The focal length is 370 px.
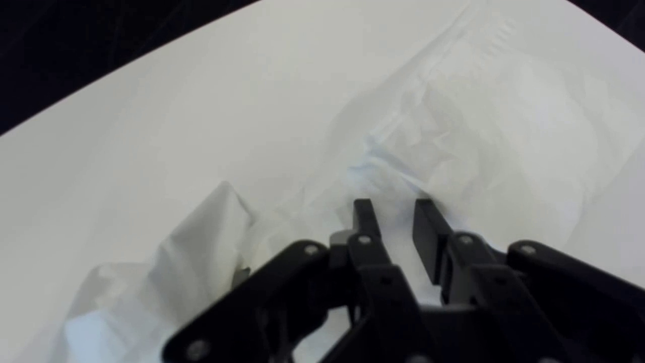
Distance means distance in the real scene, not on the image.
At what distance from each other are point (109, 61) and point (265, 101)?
0.96 metres

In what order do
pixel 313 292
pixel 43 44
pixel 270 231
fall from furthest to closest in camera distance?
pixel 43 44, pixel 270 231, pixel 313 292

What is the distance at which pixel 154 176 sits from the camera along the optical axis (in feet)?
0.61

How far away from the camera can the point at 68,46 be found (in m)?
0.95

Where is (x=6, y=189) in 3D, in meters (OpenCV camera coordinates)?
(-0.157, 0.003, 0.182)

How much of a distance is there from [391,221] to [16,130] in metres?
0.19

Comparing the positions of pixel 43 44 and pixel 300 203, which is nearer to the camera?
pixel 300 203

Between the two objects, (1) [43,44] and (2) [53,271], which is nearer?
(2) [53,271]

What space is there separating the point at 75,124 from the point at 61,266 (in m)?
0.07

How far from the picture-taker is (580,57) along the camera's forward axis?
0.643 ft

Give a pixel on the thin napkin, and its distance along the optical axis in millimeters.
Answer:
[528, 131], 192 millimeters

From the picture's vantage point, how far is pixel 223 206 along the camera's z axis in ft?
0.57

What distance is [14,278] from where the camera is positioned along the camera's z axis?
180 millimetres

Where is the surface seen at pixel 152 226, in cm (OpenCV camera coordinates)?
(-8.6, 2.1, 18.3)

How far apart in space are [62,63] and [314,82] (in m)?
1.03

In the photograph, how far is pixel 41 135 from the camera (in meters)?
0.18

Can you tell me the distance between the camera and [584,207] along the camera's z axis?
190mm

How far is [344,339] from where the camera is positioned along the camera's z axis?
8.7 cm
